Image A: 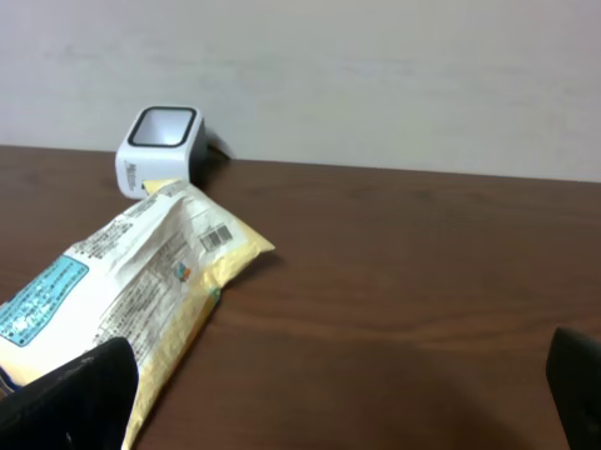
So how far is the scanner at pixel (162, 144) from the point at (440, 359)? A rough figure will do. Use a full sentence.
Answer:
Taking depth into account, the scanner at pixel (162, 144) and the point at (440, 359) are 16 in apart.
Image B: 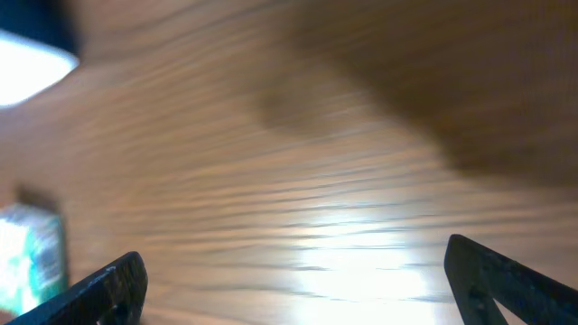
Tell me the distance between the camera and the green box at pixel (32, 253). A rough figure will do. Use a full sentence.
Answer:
The range from the camera to the green box at pixel (32, 253) is 8 in.
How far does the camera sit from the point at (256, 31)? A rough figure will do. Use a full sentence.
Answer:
Seen from the camera, the point at (256, 31) lies at a depth of 5 in.
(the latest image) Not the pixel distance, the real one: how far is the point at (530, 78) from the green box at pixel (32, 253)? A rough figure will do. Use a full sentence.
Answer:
The actual distance between the point at (530, 78) and the green box at pixel (32, 253) is close to 12 in.
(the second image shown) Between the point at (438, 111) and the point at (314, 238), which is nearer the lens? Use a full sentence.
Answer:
Of the two, the point at (314, 238) and the point at (438, 111), the one nearest the camera is the point at (438, 111).
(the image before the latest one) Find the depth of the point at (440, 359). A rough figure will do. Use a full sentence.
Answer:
The scene depth at the point at (440, 359) is 12 in.
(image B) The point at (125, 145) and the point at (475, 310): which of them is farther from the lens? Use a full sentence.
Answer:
In terms of distance to the camera, between the point at (125, 145) and the point at (475, 310) the larger belongs to the point at (125, 145).
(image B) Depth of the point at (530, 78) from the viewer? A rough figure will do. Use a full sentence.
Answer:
From where the picture was taken, the point at (530, 78) is about 4 in away.
